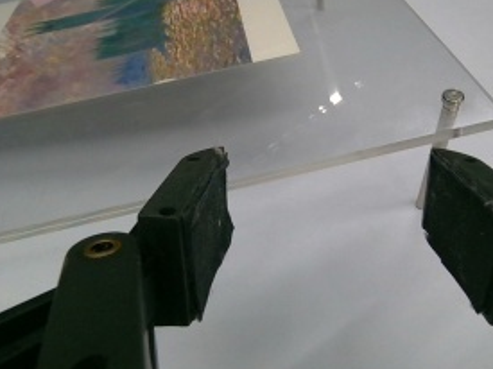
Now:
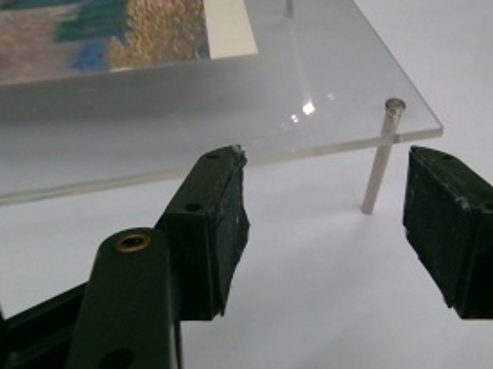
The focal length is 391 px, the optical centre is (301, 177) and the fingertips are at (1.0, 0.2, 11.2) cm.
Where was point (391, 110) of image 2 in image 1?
[449, 102]
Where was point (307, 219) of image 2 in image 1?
[359, 219]
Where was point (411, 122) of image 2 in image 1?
[469, 114]
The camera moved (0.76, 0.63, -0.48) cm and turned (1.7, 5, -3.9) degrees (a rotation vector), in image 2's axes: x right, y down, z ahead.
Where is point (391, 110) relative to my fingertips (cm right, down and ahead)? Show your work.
Match in image 1: (449, 102)
Lens distortion: small
Without the rotation = (449, 102) rotated by (-1.7, -5, 3.9) degrees = (415, 125)
Parallax in x = 415 - 391 = 24 px
Pixels from centre = 415 - 301 = 114 px
Depth = (focal length · move right - pixels from centre · move ahead) / parallax = (391 · 0.76 - 114 · (-0.48)) / 24 = (297.16 - (-54.72)) / 24 = 351.88 / 24 = 14.7 cm
Right of the camera = (x - centre x) · depth / focal length = (391 - 301) · 14.7 / 391 = 3.4 cm
Down from the camera = (y - centre y) · depth / focal length = (110 - 177) · 14.7 / 391 = -2.5 cm
Offset = (right, down, depth) - fingertips = (3.4, -2.5, 14.7) - (1.0, 0.2, 11.2) = (2.4, -2.7, 3.5) cm
If I closed now, would that point be between the fingertips? no
